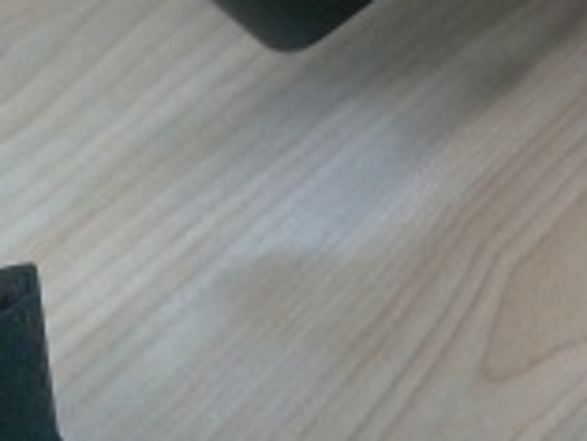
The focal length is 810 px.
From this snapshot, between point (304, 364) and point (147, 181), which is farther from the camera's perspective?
point (147, 181)

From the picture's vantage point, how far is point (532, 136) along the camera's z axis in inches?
6.84

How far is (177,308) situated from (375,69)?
7.3 cm

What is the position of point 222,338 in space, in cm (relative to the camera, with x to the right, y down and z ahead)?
(-1.3, 2.2, 14.9)

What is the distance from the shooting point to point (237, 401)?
0.141 meters

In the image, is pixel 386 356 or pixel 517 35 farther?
pixel 517 35

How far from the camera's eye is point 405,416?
13.8cm

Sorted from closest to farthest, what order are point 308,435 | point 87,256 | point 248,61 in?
point 308,435 < point 87,256 < point 248,61

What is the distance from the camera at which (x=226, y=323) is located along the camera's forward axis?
0.493 feet

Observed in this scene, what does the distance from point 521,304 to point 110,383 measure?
0.076m

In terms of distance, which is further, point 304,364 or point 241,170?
point 241,170

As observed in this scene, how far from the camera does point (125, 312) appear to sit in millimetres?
153

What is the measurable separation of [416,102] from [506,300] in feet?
0.173

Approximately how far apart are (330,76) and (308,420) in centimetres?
8.2

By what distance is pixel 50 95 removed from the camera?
0.185 metres

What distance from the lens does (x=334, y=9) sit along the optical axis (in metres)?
0.128

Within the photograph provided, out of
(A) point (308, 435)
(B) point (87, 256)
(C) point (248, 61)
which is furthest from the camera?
(C) point (248, 61)

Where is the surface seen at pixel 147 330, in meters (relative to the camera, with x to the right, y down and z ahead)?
(-0.026, 0.020, 0.150)

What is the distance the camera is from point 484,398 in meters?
0.139

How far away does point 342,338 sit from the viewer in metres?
0.148

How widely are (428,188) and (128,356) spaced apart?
0.222 ft

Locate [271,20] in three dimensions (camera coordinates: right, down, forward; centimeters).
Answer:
(-0.3, -3.1, 12.8)

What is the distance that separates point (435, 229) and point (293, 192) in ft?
0.098
